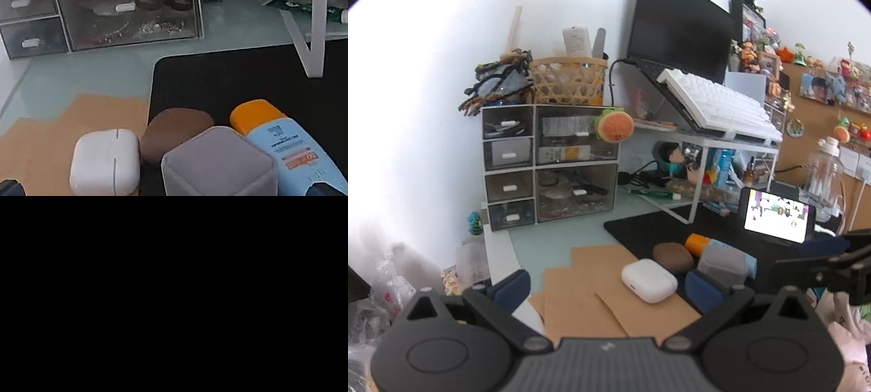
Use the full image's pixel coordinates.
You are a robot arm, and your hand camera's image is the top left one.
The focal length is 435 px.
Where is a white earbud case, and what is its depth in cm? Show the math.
Location: (107, 164)
Opposite edges: (71, 165), (140, 165)
Size in pixels = 140 - 71 = 69 px
True size ≈ 4.6 cm
Distance from the camera = focal length * true size / size in pixels = 435 * 4.6 / 69 = 29.0 cm
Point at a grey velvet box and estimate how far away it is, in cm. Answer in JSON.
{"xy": [221, 185], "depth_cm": 21.4}
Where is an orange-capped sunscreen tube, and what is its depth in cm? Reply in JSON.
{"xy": [291, 156], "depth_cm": 24.7}
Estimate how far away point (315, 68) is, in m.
0.348
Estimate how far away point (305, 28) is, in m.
0.435
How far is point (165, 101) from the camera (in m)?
0.358
